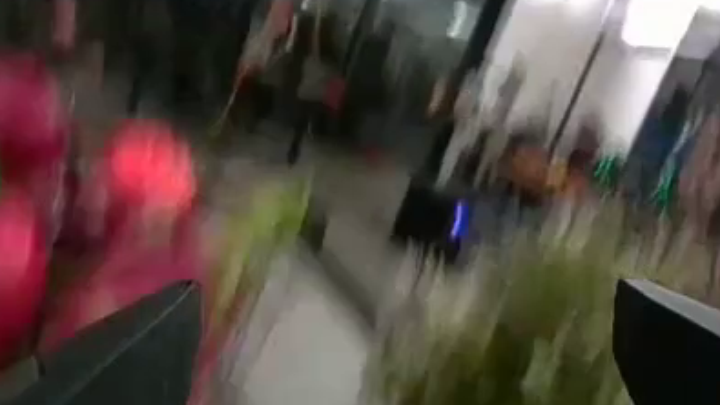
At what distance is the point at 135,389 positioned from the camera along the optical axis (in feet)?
0.264

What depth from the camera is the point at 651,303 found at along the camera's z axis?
9.3cm

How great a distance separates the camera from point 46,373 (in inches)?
2.74

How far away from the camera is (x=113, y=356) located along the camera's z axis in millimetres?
75

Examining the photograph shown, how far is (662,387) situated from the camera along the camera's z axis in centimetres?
9.0

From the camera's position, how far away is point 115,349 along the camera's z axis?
77 millimetres

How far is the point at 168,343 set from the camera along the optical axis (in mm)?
90

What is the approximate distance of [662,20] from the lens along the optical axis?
2.313 metres
